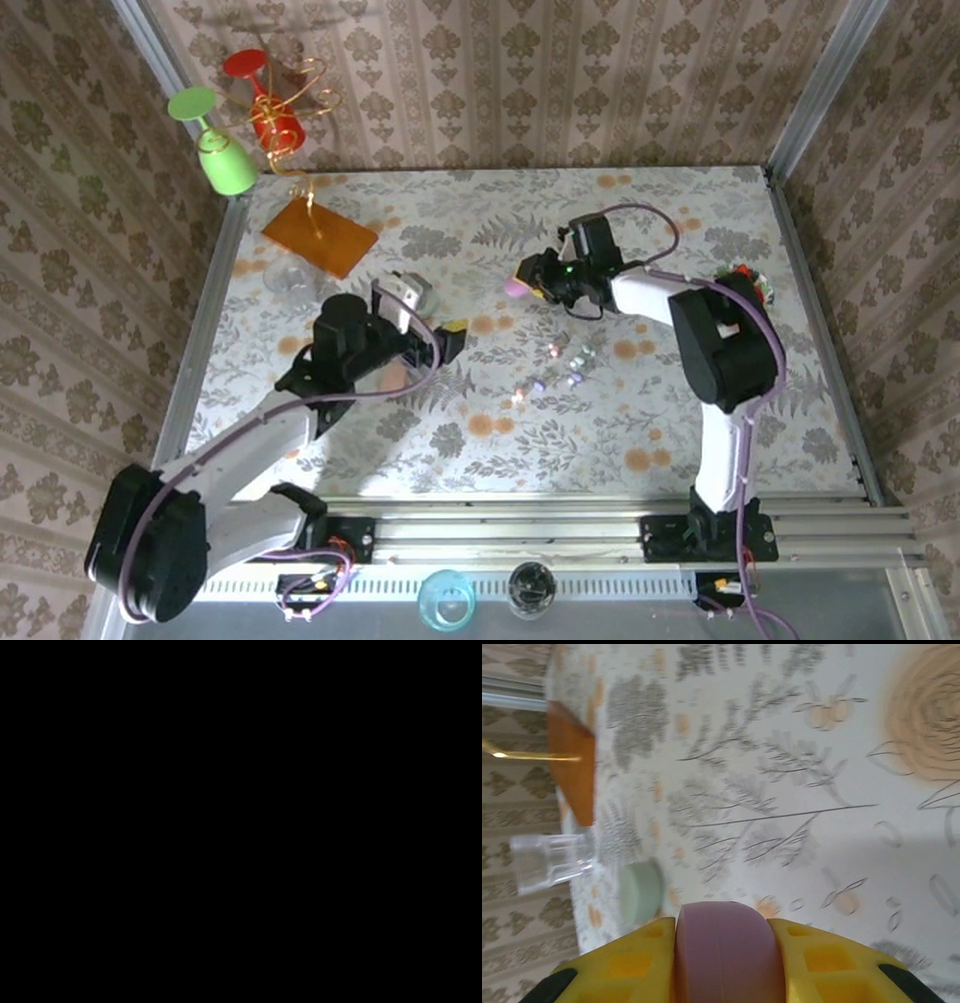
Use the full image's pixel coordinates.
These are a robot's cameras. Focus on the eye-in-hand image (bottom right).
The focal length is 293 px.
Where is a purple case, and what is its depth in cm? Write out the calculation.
Pixel: (722, 950)
Opposite edges: (674, 952), (779, 952)
Size in the image = 779 - 674 = 105 px
Physical size ≈ 2.7 cm
Distance = focal length × physical size / size in the image = 293 × 2.7 / 105 = 7.5 cm
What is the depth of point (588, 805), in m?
0.381
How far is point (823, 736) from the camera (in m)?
0.119
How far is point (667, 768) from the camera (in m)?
0.221
